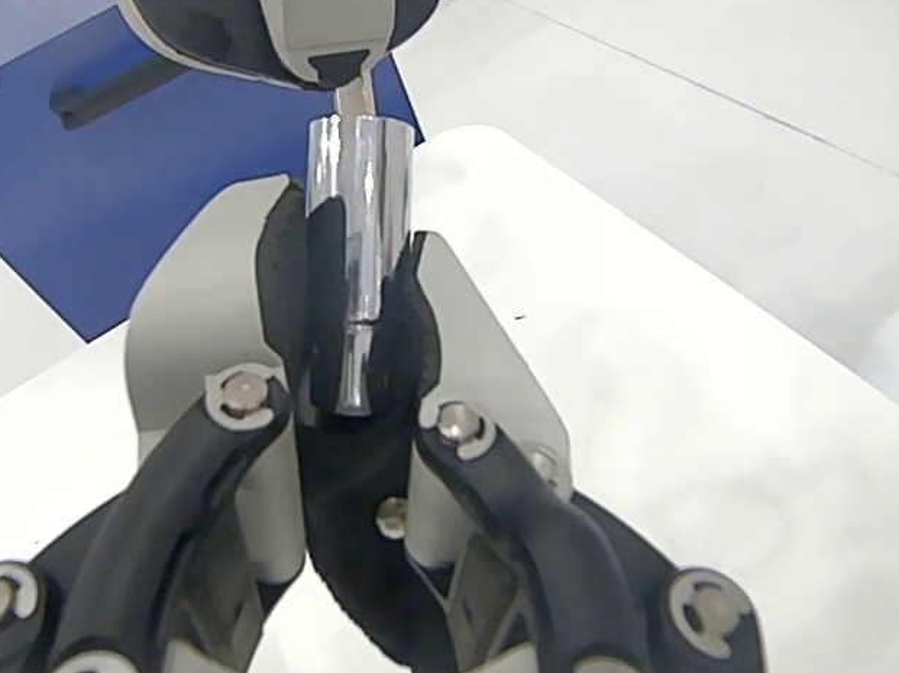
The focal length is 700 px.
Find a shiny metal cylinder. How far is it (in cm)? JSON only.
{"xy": [355, 159], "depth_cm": 11.7}
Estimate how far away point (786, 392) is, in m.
0.350
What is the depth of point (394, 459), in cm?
10.7
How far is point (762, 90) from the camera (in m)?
1.448
